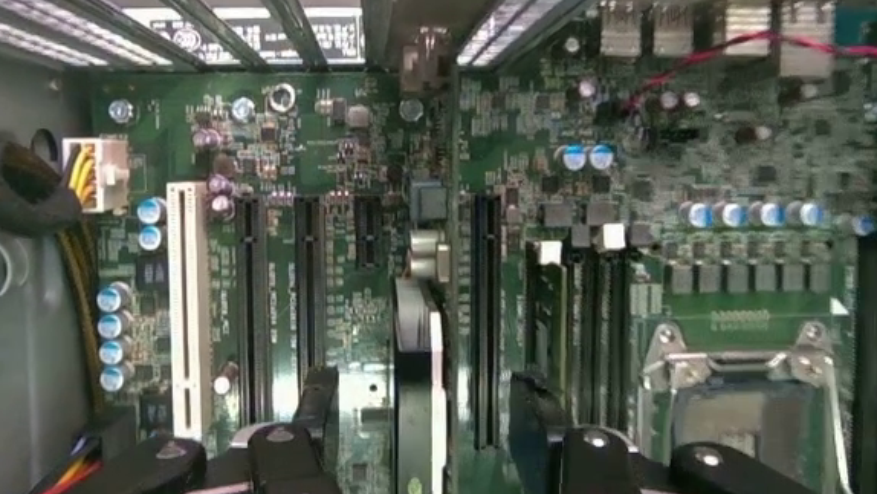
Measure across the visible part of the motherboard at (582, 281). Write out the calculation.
True span: about 27.0 cm
Edge pixels: (102, 310), (855, 265)
Apparent span = sqrt((855 - 102)^2 + (310 - 265)^2) = 754 px
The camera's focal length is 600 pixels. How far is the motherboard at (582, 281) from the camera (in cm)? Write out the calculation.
Distance from the camera = focal length * true span / apparent span = 600 * 27.0 / 754 = 21.5 cm
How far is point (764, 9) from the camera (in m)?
0.184
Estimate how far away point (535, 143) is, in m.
0.214
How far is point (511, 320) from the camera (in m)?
0.216
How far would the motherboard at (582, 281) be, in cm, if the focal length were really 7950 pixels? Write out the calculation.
Distance from the camera = focal length * true span / apparent span = 7950 * 27.0 / 754 = 284.7 cm
